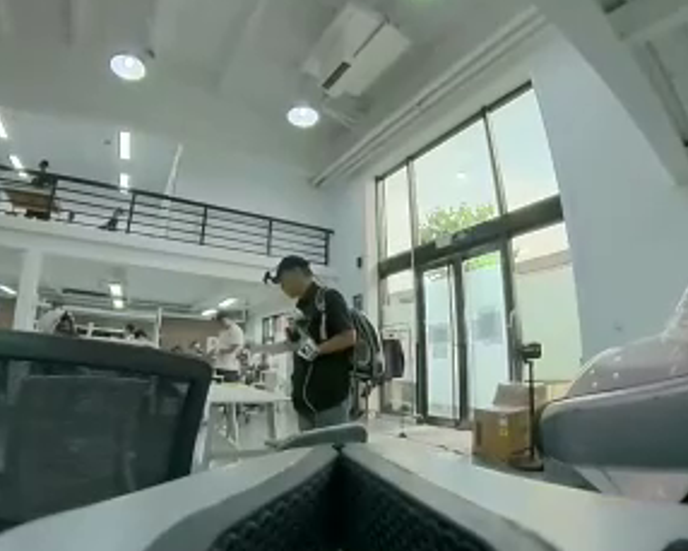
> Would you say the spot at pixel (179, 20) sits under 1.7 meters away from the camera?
no
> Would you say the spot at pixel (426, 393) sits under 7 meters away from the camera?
yes
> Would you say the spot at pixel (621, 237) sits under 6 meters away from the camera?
yes
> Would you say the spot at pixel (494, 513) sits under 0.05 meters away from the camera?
no
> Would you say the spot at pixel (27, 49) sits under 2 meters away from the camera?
no
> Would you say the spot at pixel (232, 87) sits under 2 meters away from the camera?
no
